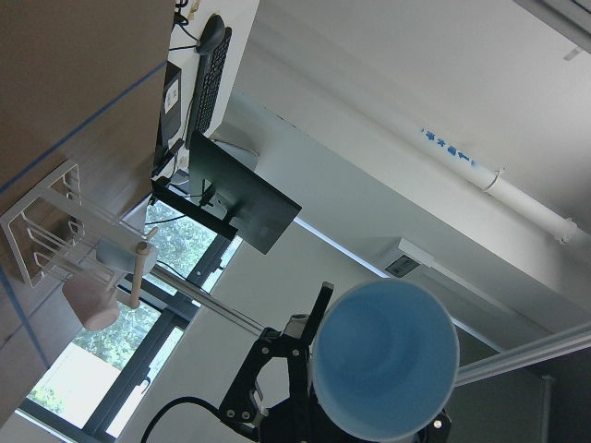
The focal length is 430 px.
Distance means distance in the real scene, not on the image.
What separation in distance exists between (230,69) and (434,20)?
143.7 centimetres

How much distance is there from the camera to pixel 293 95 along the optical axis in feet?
8.112

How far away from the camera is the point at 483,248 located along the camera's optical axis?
2.451 metres

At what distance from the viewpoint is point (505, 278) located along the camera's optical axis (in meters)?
2.551

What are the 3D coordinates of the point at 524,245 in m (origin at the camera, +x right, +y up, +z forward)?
(1.347, -0.124, 2.534)

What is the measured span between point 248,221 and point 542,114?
206.3 centimetres

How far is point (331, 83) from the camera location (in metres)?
2.491

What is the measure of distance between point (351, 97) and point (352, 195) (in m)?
0.570

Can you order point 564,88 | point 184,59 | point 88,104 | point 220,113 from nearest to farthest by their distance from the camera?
1. point 88,104
2. point 184,59
3. point 220,113
4. point 564,88

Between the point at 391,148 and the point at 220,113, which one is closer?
the point at 220,113

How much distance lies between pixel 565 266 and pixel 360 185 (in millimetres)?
1331

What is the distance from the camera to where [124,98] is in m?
0.682

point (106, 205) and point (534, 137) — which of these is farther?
point (534, 137)

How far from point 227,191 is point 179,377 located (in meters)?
1.549

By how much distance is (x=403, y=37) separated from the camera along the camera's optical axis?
2.481 meters

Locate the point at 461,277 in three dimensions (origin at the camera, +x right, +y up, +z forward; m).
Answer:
(1.039, -0.336, 2.699)

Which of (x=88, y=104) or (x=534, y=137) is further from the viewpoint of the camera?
(x=534, y=137)

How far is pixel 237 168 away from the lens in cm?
102.0

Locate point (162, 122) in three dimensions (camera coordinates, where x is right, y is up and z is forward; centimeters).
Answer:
(-30.8, 23.5, 98.9)

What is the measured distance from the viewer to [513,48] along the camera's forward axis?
2.275 metres

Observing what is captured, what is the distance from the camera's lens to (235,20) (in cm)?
124.8

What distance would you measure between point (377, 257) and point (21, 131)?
8.492 ft

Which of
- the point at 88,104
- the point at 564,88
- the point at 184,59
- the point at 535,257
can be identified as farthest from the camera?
the point at 535,257
